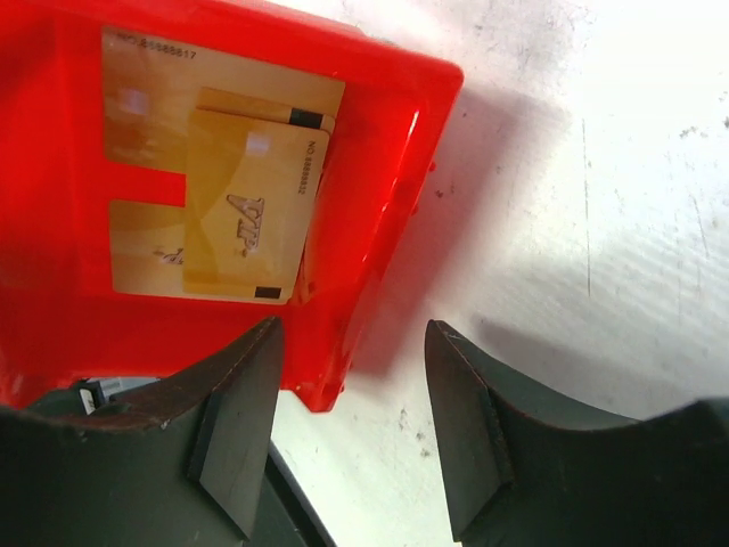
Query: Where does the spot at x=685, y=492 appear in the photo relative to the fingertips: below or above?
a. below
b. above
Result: a. below
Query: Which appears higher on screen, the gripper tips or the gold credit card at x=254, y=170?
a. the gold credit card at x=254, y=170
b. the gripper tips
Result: a. the gold credit card at x=254, y=170
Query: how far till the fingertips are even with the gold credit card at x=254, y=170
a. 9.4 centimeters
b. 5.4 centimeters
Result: b. 5.4 centimeters
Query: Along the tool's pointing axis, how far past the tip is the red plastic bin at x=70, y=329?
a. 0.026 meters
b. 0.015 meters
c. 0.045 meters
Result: b. 0.015 meters
